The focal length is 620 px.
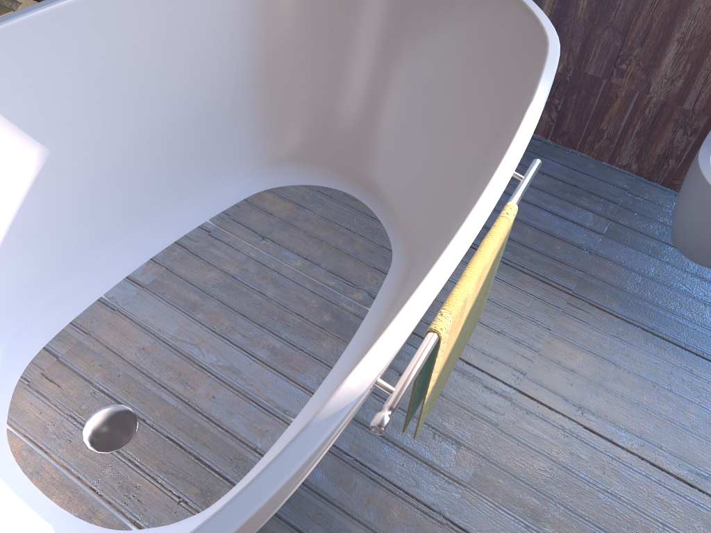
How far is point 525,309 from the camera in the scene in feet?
5.72

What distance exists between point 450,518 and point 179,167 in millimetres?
1231

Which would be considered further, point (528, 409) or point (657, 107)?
point (657, 107)

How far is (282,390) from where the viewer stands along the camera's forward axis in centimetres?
152

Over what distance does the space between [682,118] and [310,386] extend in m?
1.48

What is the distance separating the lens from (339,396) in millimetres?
783

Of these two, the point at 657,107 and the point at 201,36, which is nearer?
the point at 201,36

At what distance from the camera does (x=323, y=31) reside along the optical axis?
6.32ft

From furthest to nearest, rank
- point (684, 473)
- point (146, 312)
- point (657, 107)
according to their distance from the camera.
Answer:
point (657, 107) > point (146, 312) > point (684, 473)

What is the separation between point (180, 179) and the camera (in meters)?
1.86

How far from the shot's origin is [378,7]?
1.89 meters

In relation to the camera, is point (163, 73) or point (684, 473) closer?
point (684, 473)

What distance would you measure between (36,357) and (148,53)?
2.78 feet

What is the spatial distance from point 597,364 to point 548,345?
0.44 feet

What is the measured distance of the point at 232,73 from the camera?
187 centimetres

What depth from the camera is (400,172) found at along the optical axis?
197 cm

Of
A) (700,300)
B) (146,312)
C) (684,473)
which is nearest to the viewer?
(684,473)

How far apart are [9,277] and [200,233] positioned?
533 mm

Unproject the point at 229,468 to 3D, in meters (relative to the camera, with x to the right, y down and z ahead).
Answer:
(-0.28, 0.45, 1.38)

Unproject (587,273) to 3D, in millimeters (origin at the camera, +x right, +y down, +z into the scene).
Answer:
(700, 20, 1855)

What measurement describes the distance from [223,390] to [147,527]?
1.14 feet

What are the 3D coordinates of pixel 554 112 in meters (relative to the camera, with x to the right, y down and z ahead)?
(0.72, -0.56, 2.23)

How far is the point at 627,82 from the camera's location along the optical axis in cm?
202
